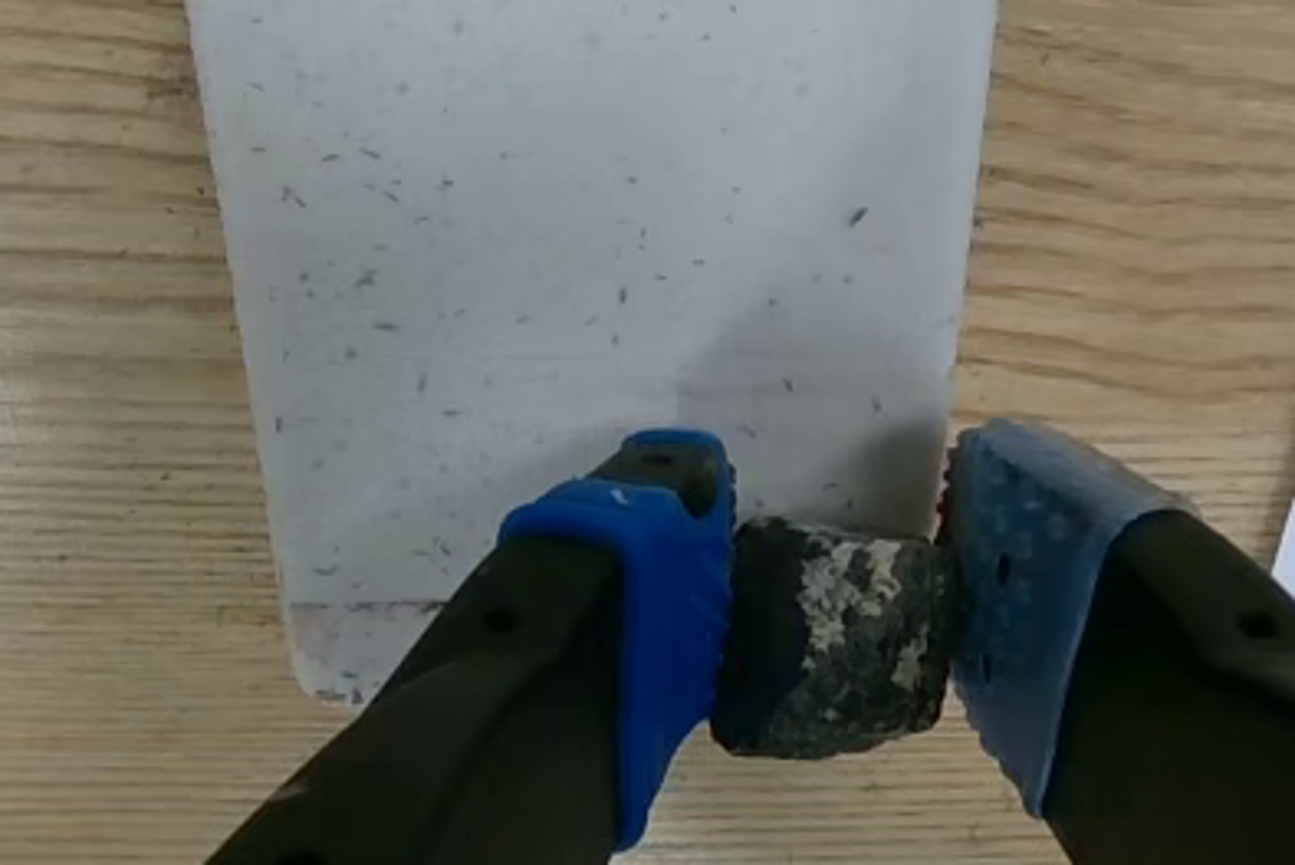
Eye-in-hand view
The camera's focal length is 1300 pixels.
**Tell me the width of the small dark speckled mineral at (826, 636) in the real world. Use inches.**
roughly 0.9 inches

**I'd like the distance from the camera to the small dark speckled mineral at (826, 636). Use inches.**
roughly 4.9 inches

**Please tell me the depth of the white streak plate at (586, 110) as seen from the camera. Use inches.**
roughly 3.8 inches

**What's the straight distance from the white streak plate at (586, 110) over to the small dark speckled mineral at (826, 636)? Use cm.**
roughly 5.5 centimeters

